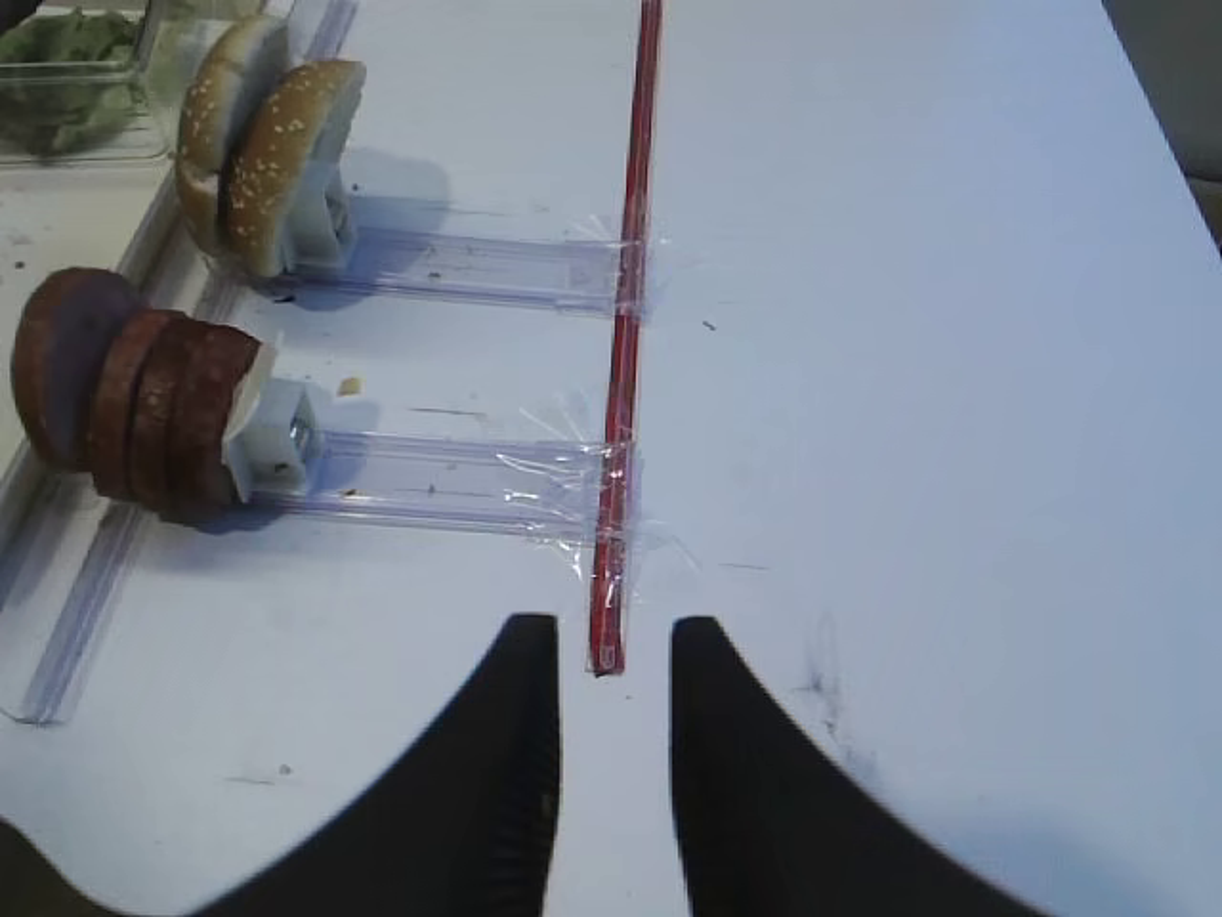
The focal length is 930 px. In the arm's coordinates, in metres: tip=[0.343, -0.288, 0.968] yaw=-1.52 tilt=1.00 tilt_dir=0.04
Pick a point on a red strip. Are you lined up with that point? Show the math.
Red strip: at (623, 344)
Going straight down, the gripper lands at: (600, 889)
Error right in the image ≈ 0.008 m
Error up in the image ≈ 0.211 m
Image right, in the arm's axes = (cos(yaw), sin(yaw)) = (cos(-1.52), sin(-1.52)) = (0.051, -0.999)
Image up, in the arm's axes = (-sin(yaw), cos(yaw)) = (0.999, 0.051)
Move = error right × image right + error up × image up = 0.008 × (0.051, -0.999) + 0.211 × (0.999, 0.051) = (0.211, 0.003) m
Target = tip + move = (0.343, -0.288) + (0.211, 0.003) = (0.554, -0.285) m
Distance to move = √(0.211² + 0.003²) = 0.211 m
Lined up (within 0.02 m)? 0.211 ≥ 0.02, so no
